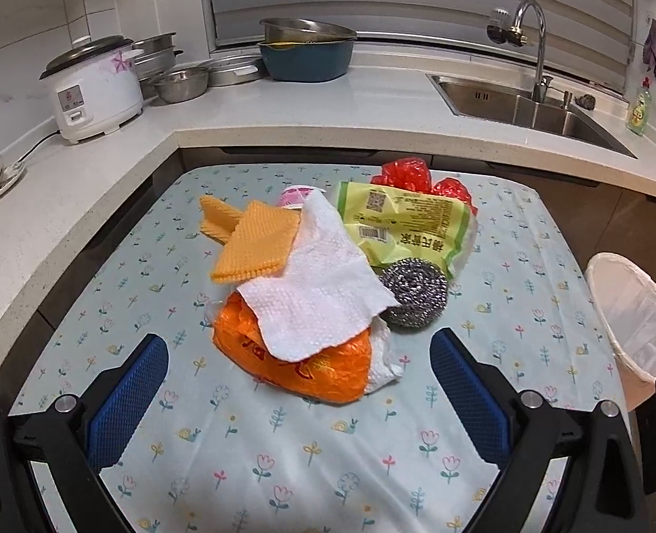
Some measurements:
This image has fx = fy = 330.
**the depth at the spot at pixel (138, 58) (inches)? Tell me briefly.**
The camera sees the spot at pixel (138, 58) at a depth of 25.7in.

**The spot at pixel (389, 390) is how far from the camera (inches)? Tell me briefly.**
Seen from the camera, the spot at pixel (389, 390) lies at a depth of 10.6in.

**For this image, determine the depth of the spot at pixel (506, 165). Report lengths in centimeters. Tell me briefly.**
The spot at pixel (506, 165) sits 51.9cm from the camera.

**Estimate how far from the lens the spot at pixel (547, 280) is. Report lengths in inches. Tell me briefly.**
The camera is separated from the spot at pixel (547, 280) by 13.7in.

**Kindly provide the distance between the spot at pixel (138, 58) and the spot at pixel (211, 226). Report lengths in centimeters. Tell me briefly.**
The straight-line distance between the spot at pixel (138, 58) and the spot at pixel (211, 226) is 67.8cm.

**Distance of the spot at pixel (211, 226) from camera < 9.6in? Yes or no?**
No.

